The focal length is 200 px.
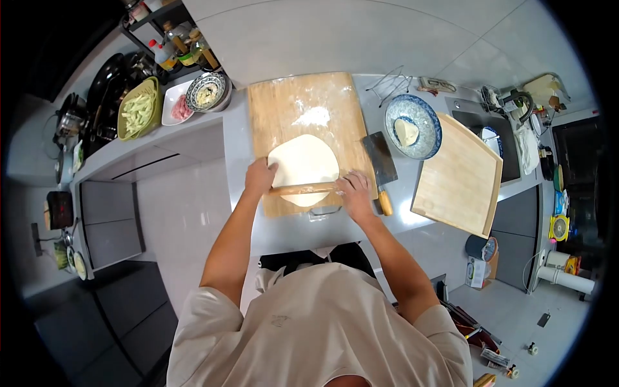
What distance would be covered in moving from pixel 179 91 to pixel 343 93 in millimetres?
614

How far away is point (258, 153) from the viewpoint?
1.930ft

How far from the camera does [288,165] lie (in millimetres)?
591

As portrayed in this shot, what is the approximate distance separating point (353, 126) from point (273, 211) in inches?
14.38

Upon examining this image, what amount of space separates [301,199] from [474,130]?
3.359ft

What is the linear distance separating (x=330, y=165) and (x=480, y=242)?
5.422 ft

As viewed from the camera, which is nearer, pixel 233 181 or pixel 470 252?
pixel 233 181

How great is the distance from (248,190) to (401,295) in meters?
0.440

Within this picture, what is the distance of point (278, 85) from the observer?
586 millimetres

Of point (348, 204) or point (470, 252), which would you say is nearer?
point (348, 204)

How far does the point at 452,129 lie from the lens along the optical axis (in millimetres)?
584

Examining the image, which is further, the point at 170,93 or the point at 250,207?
the point at 170,93

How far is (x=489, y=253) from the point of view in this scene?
116.7cm

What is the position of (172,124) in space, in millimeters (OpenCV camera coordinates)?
(-504, -265, 574)

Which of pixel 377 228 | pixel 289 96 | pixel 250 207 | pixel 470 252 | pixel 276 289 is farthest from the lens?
pixel 470 252

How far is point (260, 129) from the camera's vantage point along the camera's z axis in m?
0.586

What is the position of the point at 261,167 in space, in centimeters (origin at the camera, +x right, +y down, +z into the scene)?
(-12.6, -7.6, 52.1)

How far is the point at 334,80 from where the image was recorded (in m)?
0.591

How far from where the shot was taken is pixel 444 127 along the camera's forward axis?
584 mm

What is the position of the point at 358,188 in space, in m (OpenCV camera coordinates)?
(0.140, -0.019, 0.535)

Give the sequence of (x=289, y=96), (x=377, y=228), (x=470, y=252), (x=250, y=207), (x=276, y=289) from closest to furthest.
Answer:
1. (x=276, y=289)
2. (x=250, y=207)
3. (x=377, y=228)
4. (x=289, y=96)
5. (x=470, y=252)

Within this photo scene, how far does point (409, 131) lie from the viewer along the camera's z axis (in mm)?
568

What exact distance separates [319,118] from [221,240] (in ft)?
1.494
